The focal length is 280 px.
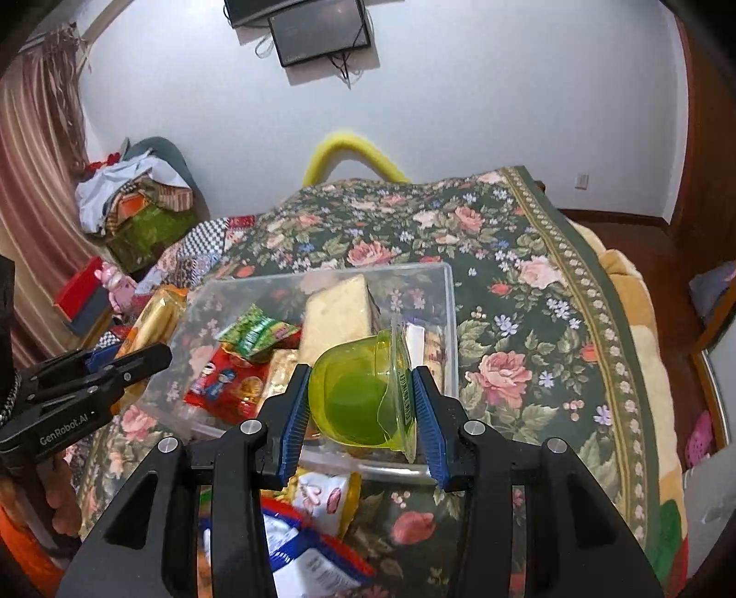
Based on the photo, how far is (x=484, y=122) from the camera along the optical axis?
1.005 meters

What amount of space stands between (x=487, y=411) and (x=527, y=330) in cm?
8.8

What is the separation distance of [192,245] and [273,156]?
0.688m

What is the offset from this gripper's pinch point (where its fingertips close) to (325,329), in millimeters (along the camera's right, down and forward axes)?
(-25, -20, 70)

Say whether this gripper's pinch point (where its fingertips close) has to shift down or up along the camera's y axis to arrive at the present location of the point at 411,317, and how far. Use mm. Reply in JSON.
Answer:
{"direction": "up", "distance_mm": 25}

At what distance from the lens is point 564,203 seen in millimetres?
1196

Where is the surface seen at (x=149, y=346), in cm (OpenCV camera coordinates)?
(-13.3, 2.6, 14.3)

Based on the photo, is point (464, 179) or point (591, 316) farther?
point (464, 179)

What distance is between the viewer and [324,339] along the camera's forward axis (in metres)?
0.192

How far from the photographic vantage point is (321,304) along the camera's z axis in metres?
0.221

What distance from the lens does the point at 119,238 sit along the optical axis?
1.098 meters

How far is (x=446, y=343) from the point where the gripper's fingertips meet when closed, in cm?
6.6

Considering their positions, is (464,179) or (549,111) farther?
(549,111)

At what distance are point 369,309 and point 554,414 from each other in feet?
0.543

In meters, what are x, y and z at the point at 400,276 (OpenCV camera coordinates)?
(0.034, -0.024, 0.232)

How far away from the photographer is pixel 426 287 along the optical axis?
23.5cm

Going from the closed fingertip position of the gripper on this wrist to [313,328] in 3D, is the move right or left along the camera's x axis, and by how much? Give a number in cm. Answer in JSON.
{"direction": "left", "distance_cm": 3.5}

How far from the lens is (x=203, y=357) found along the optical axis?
269 millimetres

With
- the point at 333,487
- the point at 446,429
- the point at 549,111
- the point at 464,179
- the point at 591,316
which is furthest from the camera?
the point at 549,111

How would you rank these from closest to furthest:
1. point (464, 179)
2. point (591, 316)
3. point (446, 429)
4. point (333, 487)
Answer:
point (446, 429)
point (333, 487)
point (591, 316)
point (464, 179)

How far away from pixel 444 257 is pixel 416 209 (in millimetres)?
193

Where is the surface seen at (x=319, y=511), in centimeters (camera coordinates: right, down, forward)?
(-2.5, 12.7, 14.1)

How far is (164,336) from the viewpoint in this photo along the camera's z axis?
156mm

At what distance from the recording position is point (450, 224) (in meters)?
0.394

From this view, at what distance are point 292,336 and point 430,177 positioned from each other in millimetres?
1260

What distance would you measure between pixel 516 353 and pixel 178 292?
0.267m
